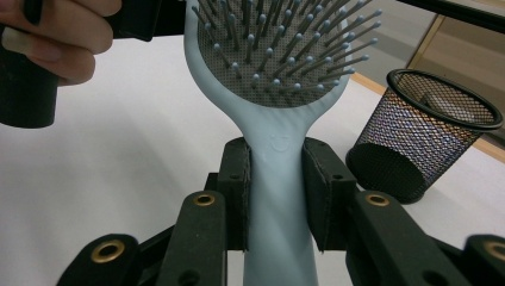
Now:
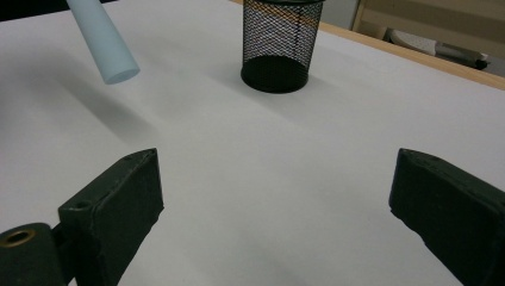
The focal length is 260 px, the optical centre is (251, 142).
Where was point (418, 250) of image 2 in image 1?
out of view
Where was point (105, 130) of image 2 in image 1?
hidden
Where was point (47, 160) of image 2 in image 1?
hidden
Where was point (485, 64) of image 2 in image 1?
out of view
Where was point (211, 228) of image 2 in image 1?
out of view
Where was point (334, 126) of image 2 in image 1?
hidden
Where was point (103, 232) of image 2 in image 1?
on the gripper
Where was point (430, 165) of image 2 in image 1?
on the gripper
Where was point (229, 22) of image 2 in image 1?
hidden
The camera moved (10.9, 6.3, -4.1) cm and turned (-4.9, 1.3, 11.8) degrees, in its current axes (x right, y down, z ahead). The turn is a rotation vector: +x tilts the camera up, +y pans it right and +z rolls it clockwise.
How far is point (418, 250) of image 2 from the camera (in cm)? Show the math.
Same point in image 1: out of view, so can't triangulate
Depth ≈ 16.7 cm
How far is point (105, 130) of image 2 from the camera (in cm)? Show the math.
Same point in image 1: hidden, so can't triangulate
Depth ≈ 24.0 cm
